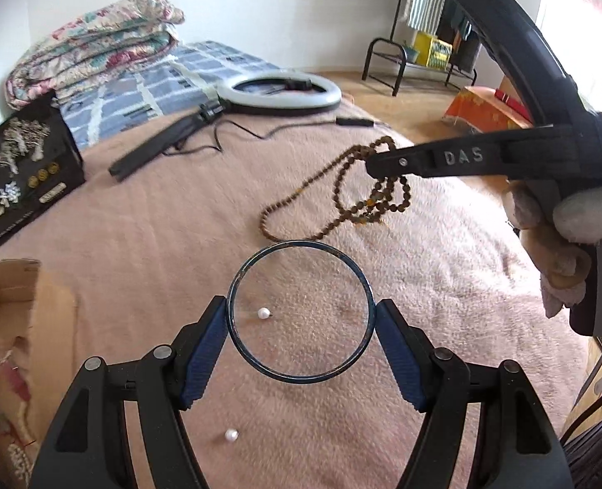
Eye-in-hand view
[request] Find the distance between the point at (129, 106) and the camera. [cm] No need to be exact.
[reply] 44 cm
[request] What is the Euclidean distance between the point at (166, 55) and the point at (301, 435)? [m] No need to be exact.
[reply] 1.14 m
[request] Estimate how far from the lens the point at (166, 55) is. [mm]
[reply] 683 mm
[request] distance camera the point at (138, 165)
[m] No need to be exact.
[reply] 0.28 m
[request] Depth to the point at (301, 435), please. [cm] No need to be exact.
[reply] 14 cm
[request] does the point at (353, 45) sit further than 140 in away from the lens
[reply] no
